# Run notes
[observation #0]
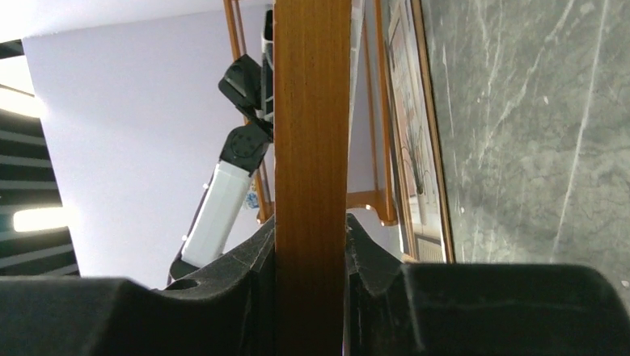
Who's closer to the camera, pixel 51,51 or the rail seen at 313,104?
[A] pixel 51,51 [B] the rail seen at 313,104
B
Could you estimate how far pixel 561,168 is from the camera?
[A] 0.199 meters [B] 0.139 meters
A
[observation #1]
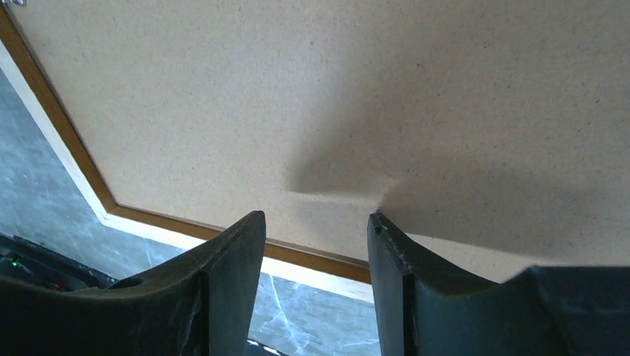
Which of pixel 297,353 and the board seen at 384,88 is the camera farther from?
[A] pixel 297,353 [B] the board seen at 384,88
A
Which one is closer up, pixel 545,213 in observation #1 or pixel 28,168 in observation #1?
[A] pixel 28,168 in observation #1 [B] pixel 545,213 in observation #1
B
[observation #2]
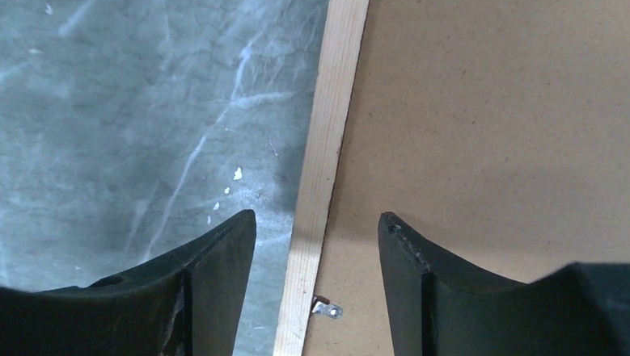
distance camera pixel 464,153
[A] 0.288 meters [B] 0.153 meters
B
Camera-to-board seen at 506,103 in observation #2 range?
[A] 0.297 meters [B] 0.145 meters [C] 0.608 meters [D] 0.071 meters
B
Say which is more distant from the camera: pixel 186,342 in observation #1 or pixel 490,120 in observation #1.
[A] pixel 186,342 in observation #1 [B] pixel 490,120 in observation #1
B
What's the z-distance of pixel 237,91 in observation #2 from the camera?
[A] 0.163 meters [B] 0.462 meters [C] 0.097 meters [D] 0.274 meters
A
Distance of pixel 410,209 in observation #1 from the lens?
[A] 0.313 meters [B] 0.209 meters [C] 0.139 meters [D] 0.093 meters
C
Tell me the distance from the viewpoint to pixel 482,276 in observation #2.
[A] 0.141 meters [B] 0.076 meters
B
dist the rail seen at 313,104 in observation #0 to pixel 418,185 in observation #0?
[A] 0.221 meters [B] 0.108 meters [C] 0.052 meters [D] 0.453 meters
D
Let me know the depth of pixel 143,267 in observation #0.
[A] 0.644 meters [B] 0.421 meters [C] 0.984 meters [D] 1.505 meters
C
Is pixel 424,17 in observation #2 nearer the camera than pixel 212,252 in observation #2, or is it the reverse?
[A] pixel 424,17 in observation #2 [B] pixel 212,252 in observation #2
B
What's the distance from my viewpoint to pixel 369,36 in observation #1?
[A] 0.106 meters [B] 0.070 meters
A
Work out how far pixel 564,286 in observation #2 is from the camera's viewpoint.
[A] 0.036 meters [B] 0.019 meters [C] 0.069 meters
A
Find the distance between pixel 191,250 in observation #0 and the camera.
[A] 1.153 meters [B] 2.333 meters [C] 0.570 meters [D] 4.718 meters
C
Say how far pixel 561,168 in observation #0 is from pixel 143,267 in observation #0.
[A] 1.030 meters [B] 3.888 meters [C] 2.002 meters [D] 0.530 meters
A
